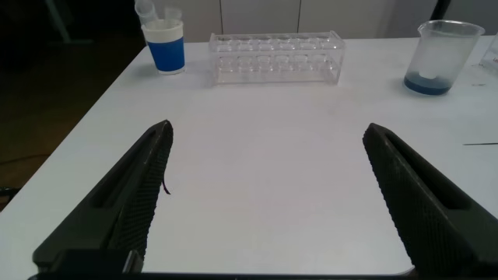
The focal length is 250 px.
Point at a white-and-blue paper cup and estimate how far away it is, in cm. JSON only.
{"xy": [163, 38], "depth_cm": 46.3}
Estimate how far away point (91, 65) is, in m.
2.434
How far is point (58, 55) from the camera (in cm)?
265.8
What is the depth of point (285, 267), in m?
0.220
